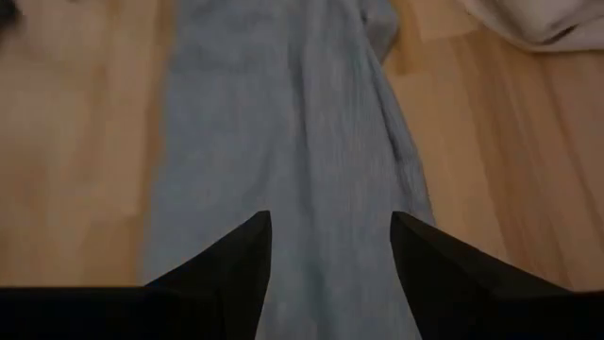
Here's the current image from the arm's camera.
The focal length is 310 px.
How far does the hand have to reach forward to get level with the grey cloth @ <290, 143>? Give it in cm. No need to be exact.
about 13 cm
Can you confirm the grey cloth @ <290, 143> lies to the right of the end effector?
no
